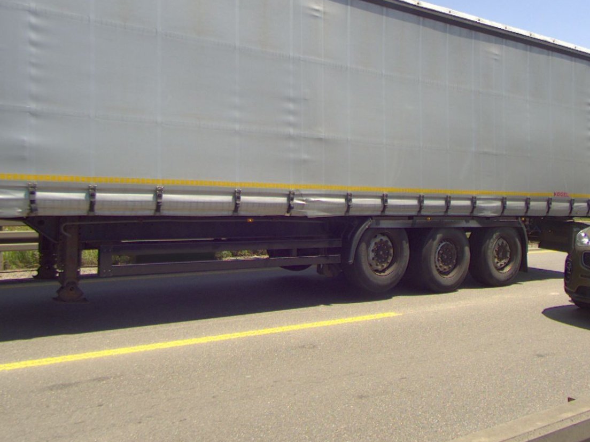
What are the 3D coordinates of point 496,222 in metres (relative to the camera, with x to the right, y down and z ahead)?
(3.38, 0.02, 9.01)

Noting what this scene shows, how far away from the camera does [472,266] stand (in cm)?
843

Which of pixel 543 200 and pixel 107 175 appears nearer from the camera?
pixel 107 175

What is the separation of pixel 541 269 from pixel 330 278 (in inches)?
174

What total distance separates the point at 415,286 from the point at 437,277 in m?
1.22

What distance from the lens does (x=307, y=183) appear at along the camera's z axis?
6.44 meters

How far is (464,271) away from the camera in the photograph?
8200mm

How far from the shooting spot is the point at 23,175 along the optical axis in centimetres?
466

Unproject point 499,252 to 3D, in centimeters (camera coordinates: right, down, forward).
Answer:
(337, 49, 889)

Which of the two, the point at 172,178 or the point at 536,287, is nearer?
the point at 172,178

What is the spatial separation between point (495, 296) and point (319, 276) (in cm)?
270

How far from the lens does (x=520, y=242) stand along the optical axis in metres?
9.22

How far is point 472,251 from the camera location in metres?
8.42

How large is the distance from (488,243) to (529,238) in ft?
3.96

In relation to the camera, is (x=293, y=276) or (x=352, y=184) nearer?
(x=352, y=184)

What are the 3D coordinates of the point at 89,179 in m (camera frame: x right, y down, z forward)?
(-2.02, -0.39, 5.07)

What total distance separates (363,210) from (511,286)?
2.89m

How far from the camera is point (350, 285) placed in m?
7.97

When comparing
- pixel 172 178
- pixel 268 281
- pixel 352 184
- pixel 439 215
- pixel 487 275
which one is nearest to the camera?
pixel 172 178

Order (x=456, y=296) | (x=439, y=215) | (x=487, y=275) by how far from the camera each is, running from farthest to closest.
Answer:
1. (x=487, y=275)
2. (x=439, y=215)
3. (x=456, y=296)

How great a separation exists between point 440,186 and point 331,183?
2008 millimetres

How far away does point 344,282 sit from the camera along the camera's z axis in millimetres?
8298

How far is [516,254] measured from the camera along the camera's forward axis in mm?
9043
